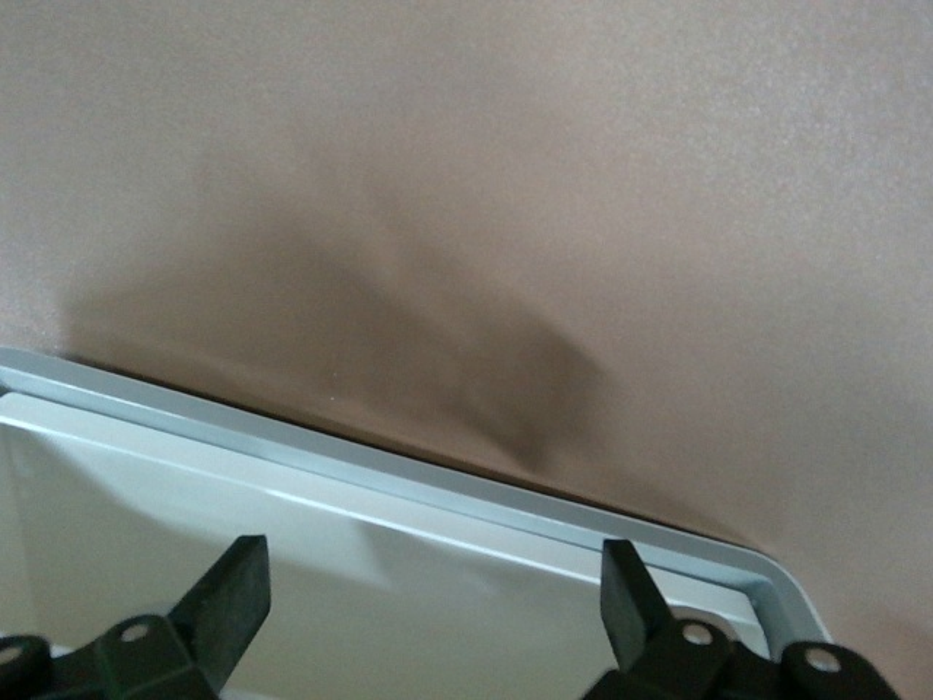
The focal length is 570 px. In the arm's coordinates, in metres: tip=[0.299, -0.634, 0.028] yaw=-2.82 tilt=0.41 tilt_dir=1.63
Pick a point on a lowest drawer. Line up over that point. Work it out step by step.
Lowest drawer: pixel (439, 503)
Spot straight below the gripper: (441, 539)
Gap right in the image ≈ -0.003 m
Gap up in the image ≈ 0.004 m
Image right, in the arm's axes = (cos(yaw), sin(yaw)) = (cos(-2.82), sin(-2.82)) = (-0.949, -0.316)
Image up, in the arm's axes = (-sin(yaw), cos(yaw)) = (0.316, -0.949)
Move = gap right × image right + gap up × image up = -0.003 × (-0.949, -0.316) + 0.004 × (0.316, -0.949) = (0.004, -0.003) m
Goal = tip + move = (0.299, -0.634) + (0.004, -0.003) = (0.303, -0.637) m
Length of the move = √(0.004² + (-0.003)²) = 0.005 m
Already lined up (within 0.02 m)? 0.005 < 0.02, so yes
